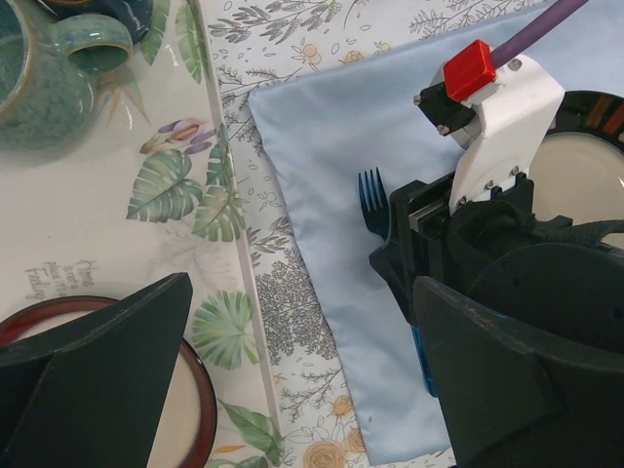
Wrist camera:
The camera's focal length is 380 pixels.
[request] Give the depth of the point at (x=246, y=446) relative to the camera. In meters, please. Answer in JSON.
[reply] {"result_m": 0.346}
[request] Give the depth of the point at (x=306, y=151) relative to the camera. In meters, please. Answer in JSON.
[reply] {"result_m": 0.318}
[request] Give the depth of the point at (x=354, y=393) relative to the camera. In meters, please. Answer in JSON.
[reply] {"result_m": 0.349}
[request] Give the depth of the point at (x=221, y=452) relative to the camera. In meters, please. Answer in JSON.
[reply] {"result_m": 0.345}
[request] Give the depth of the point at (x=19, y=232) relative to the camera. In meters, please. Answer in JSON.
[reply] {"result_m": 0.308}
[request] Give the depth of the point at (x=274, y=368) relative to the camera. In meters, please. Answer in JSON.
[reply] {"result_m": 0.345}
